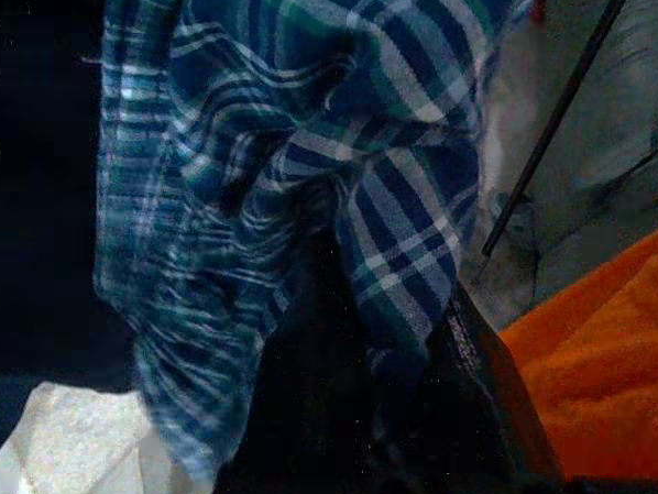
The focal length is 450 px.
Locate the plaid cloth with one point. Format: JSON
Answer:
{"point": [314, 168]}
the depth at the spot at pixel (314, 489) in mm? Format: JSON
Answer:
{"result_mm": 61}
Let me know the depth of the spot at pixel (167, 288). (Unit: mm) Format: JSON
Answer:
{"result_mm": 119}
